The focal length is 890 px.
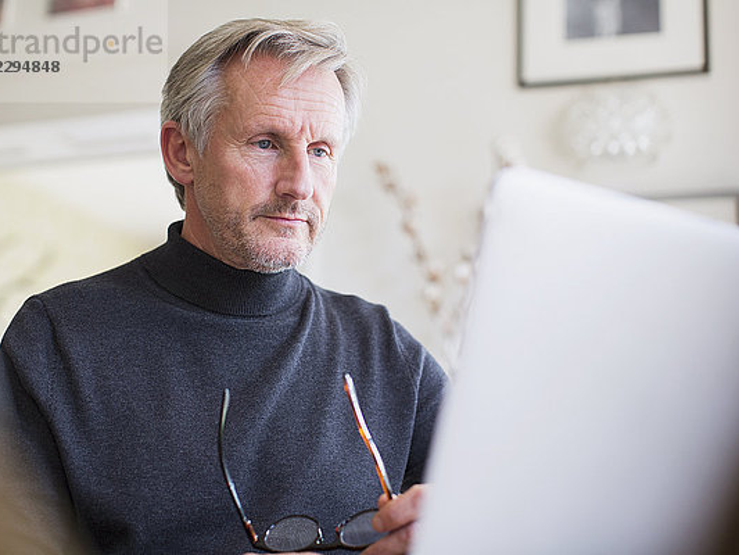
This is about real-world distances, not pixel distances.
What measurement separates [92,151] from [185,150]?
191 centimetres

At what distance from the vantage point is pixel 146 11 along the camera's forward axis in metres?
3.14

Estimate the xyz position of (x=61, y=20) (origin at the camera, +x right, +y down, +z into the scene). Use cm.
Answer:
(-111, -93, 321)

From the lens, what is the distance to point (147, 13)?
3137 mm

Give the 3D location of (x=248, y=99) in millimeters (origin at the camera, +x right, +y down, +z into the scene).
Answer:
(-195, -288, 1434)

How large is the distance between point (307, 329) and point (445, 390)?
10.2 inches

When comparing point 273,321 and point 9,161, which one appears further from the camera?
point 9,161

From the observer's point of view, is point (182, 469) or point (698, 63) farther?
point (698, 63)

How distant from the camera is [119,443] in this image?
1.26m

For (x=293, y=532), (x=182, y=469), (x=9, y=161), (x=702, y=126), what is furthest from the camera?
(x=9, y=161)

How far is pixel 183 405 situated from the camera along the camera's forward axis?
4.26 feet

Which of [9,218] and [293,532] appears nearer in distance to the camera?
[293,532]

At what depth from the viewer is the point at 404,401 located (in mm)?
1431

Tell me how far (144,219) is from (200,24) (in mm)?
986

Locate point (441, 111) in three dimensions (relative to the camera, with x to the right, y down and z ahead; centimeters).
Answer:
(23, -52, 278)

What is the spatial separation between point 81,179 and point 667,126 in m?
2.35

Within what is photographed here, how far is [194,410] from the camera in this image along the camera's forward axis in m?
1.30

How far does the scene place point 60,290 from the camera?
54.6 inches

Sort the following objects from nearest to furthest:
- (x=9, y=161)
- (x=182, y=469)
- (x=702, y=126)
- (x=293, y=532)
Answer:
(x=293, y=532) → (x=182, y=469) → (x=702, y=126) → (x=9, y=161)

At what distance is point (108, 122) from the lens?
3.14m

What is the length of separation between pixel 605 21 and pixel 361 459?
182 centimetres

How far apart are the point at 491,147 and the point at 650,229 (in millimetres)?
2154

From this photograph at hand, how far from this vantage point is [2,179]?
366 cm
